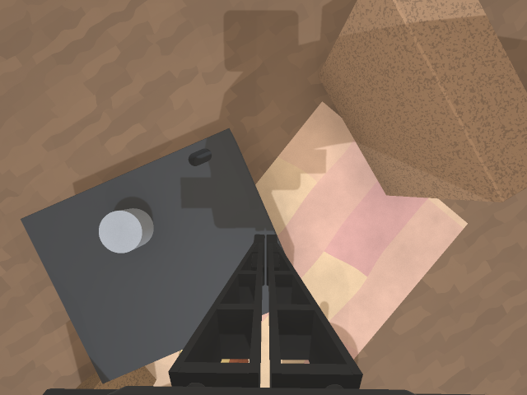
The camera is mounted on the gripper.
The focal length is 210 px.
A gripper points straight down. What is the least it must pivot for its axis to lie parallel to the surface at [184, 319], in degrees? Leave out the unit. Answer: 90
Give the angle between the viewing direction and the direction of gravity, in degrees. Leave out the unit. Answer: 3
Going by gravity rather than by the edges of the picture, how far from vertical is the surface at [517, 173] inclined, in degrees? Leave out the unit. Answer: 90
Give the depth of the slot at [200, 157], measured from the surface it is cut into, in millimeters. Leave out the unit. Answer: 14
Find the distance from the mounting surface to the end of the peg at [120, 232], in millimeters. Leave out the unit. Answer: 16
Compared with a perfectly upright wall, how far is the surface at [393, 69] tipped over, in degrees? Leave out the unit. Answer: 0
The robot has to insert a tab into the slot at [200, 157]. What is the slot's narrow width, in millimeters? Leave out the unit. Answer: 11
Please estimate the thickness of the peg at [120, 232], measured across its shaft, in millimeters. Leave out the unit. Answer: 31
